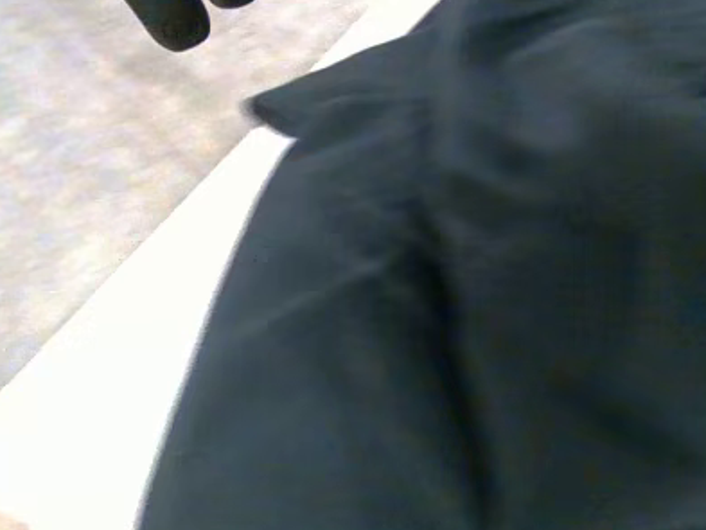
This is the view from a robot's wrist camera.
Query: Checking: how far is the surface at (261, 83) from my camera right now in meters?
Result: 0.680
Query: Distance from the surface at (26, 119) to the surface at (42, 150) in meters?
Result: 0.027
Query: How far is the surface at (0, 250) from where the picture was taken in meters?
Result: 0.615
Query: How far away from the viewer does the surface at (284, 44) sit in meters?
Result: 0.682
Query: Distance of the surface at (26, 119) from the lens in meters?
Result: 0.602
